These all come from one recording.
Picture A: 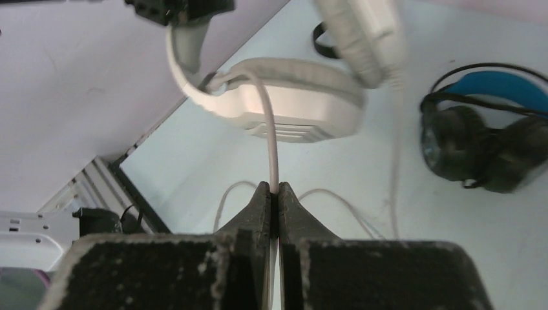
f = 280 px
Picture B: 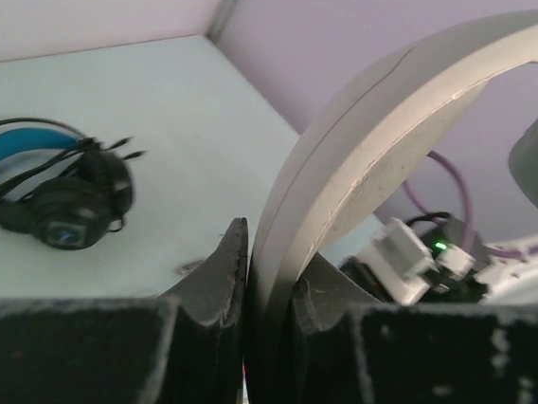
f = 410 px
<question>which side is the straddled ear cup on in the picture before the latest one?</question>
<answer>Right</answer>
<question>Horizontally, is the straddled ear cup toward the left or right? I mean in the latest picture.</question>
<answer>Left</answer>
